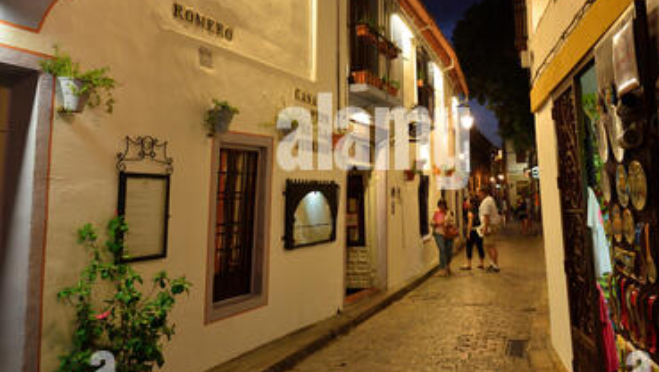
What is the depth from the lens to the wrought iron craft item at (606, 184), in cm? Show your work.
Edge pixels: (605, 163), (606, 204)
True size across the line of sight ≈ 29.0 cm
Apparent size = sqrt((606 - 605)^2 + (204 - 163)^2) = 41 px
Focal length ≈ 460 px
Depth = focal length * true size / apparent size = 460 * 29.0 / 41 = 325.4 cm
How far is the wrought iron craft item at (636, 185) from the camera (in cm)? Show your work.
Edge pixels: (635, 160), (638, 211)
True size across the line of sight ≈ 29.0 cm
Apparent size = sqrt((638 - 635)^2 + (211 - 160)^2) = 51 px
Depth = focal length * true size / apparent size = 460 * 29.0 / 51 = 261.6 cm
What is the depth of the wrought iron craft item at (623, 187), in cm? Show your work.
Edge pixels: (620, 164), (623, 206)
True size across the line of sight ≈ 26.2 cm
Apparent size = sqrt((623 - 620)^2 + (206 - 164)^2) = 42 px
Depth = focal length * true size / apparent size = 460 * 26.2 / 42 = 287.0 cm
